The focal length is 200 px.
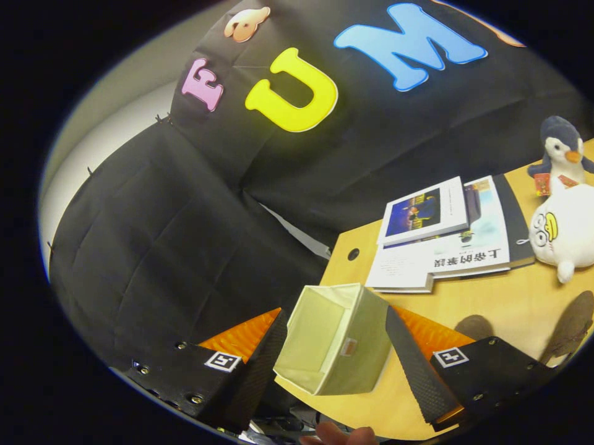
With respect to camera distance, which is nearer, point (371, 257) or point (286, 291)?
point (371, 257)

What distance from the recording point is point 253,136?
0.790 meters

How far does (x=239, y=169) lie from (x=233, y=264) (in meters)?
0.560

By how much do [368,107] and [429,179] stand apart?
0.319 meters

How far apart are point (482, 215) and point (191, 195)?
1214 mm

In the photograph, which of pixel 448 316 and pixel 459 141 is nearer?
pixel 448 316

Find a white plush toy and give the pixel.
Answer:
[571,229]

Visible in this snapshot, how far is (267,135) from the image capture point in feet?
2.451

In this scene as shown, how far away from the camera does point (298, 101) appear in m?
0.560

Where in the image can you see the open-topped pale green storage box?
(335, 338)

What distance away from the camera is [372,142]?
1.806 ft

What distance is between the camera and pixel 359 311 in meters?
0.303

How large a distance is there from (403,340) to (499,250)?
30.0 centimetres

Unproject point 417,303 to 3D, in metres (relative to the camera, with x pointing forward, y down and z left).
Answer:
(0.359, 0.210, -0.261)

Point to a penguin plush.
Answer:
[563, 151]

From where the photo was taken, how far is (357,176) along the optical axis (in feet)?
2.245

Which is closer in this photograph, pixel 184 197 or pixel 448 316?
pixel 448 316

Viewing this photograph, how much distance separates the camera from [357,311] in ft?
0.989

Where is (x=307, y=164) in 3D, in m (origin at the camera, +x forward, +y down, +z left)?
(0.763, -0.261, -0.033)

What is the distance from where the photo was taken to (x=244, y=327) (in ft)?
0.358

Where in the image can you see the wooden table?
(510, 302)
